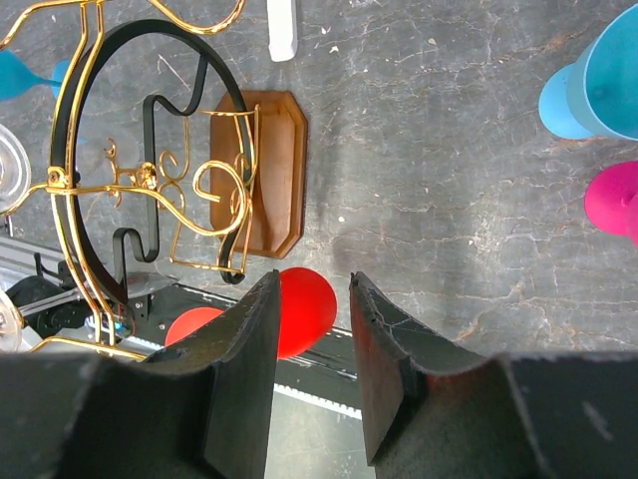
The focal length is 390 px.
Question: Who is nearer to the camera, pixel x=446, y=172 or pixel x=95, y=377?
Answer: pixel x=95, y=377

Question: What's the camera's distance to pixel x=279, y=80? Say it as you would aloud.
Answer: four hundred eighty-four millimetres

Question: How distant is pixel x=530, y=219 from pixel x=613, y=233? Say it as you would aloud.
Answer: seventy-nine millimetres

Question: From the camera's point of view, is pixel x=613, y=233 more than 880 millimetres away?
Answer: no

